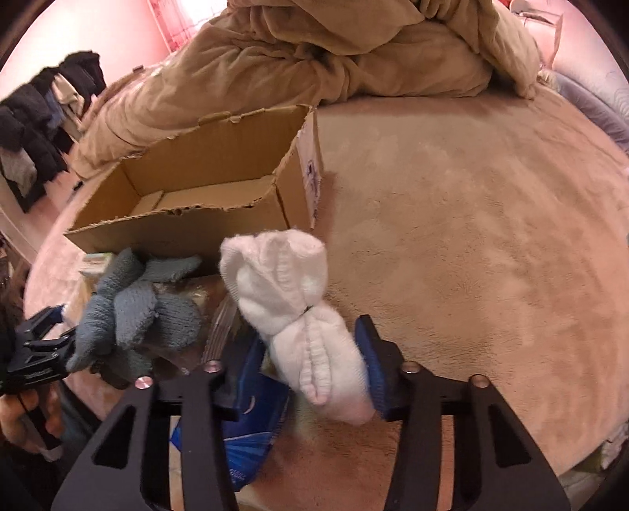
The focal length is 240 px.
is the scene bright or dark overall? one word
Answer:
Bright
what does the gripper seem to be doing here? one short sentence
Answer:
It seems to be picking up a bundled white fabric item, perhaps to put it in the box.
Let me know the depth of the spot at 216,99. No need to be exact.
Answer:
roughly 31 cm
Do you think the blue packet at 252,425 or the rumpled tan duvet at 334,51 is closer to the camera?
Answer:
the blue packet
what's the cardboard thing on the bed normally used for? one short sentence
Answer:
It's normally used for storing or shipping things.
